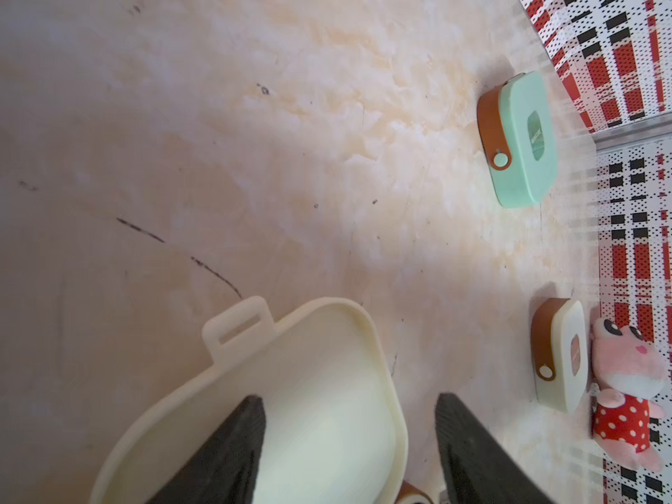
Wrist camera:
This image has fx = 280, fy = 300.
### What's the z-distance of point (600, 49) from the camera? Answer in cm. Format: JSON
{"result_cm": 42.9}

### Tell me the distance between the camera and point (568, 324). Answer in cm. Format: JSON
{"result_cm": 29.9}

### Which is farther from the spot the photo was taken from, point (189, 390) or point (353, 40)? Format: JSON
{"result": "point (353, 40)"}

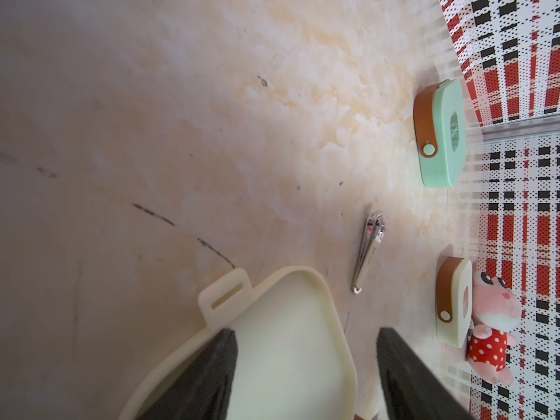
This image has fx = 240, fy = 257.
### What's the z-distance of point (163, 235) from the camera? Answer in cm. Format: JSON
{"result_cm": 8.6}

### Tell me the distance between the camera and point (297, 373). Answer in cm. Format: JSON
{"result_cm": 12.7}

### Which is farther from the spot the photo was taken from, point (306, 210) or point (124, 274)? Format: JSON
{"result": "point (306, 210)"}

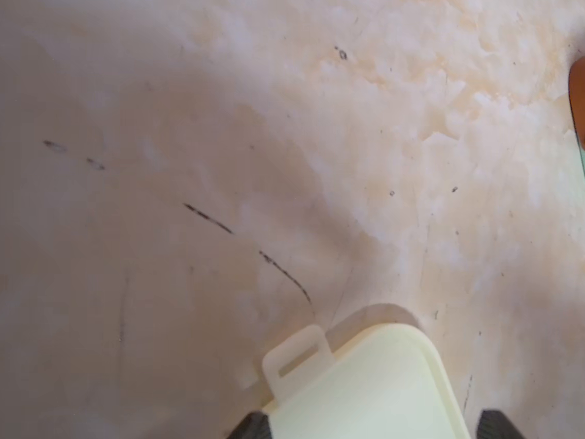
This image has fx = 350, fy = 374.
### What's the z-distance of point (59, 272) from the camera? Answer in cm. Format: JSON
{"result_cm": 8.9}

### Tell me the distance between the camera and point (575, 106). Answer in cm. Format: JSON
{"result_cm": 21.1}

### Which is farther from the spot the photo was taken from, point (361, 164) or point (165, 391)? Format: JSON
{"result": "point (361, 164)"}

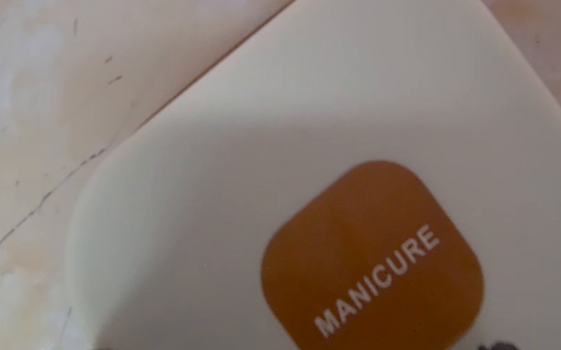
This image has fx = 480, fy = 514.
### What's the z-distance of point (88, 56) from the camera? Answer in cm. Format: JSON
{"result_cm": 12.8}

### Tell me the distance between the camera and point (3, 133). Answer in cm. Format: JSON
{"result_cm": 12.8}

